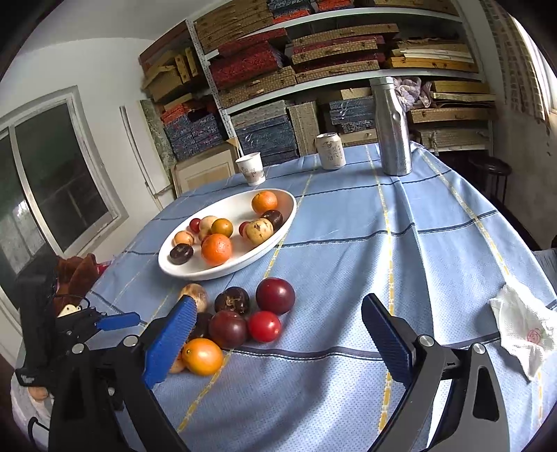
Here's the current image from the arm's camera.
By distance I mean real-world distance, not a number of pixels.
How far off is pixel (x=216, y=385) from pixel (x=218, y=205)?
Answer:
Approximately 0.372 m.
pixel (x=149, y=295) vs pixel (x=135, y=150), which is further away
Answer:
Pixel (x=135, y=150).
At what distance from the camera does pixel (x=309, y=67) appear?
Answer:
Approximately 1.013 m.
